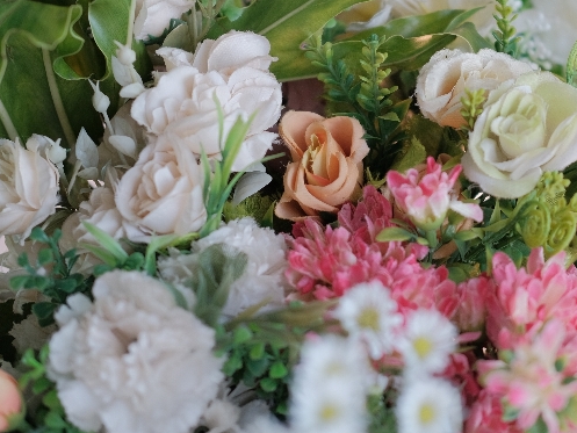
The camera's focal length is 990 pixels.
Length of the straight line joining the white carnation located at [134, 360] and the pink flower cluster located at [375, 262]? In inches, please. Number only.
3.4

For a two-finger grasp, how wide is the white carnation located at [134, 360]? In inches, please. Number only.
2.2

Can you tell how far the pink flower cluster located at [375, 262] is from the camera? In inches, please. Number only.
13.7

